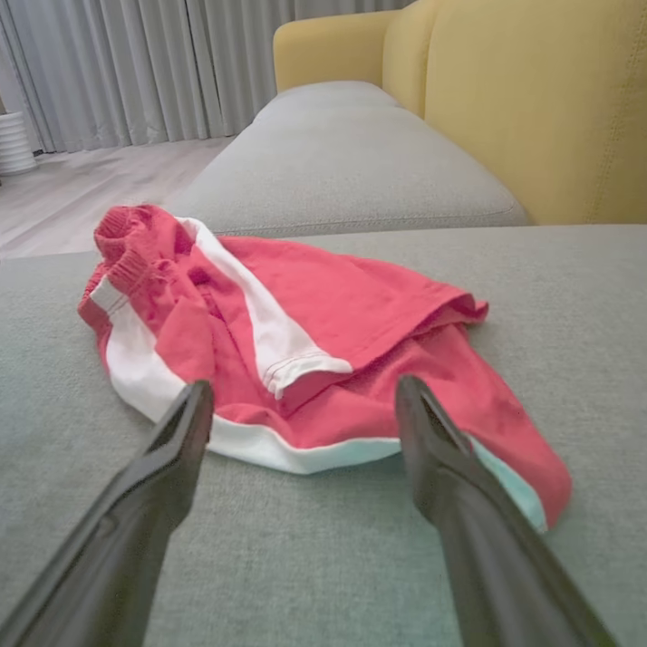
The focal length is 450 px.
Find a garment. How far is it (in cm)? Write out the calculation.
Pixel: (270, 317)
Opposite edges: (79, 305), (524, 412)
Size in pixels = √((524 − 79)² + (412 − 305)²) = 458 px
Actual size ≈ 24.9 cm
Depth = focal length × actual size ÷ size in pixels = 450 × 24.9 ÷ 458 = 24.5 cm
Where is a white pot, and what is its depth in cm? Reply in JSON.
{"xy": [8, 127], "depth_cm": 285.3}
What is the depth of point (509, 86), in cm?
73.1
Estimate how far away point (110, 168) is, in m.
2.851
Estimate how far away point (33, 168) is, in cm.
313.5
